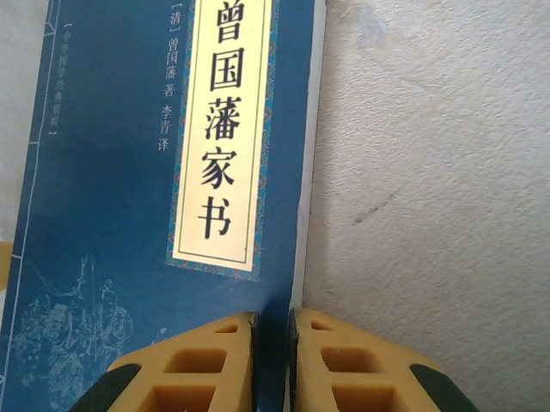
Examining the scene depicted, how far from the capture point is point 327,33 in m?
0.096

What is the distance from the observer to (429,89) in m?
0.086

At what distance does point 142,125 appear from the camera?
114mm

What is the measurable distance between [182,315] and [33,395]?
0.272 ft

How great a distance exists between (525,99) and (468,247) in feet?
0.118

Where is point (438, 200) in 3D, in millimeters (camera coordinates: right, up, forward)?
(40, 1, 83)

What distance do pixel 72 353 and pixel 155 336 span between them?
0.136 ft

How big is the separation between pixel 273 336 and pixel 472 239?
55 millimetres

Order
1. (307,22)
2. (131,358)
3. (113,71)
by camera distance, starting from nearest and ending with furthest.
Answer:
1. (131,358)
2. (307,22)
3. (113,71)

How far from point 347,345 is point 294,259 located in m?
0.024

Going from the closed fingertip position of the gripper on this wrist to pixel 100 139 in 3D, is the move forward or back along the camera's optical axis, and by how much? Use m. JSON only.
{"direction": "forward", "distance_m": 0.029}

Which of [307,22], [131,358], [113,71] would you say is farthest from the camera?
[113,71]

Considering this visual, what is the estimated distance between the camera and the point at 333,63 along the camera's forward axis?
0.094 meters

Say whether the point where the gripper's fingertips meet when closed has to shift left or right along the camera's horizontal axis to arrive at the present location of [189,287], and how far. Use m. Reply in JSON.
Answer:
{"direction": "left", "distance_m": 0.027}

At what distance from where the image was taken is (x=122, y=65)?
122mm

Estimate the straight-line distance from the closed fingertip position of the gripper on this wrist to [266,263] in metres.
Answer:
0.021

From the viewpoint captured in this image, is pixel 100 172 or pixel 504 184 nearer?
pixel 504 184

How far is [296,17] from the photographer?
3.60 inches

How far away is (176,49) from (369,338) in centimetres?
10.4

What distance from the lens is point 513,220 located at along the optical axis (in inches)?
2.95

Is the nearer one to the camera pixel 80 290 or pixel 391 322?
pixel 391 322

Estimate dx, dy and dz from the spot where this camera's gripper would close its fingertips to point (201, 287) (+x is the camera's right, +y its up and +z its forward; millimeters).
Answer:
(-23, 12, 4)

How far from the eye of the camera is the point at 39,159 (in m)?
0.139

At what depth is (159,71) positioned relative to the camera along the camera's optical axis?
0.371ft

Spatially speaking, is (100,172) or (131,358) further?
(100,172)

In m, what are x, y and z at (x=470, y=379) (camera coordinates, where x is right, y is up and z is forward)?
(0.045, -0.040, 0.077)

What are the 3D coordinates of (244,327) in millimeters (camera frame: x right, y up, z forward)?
(-7, -29, 78)
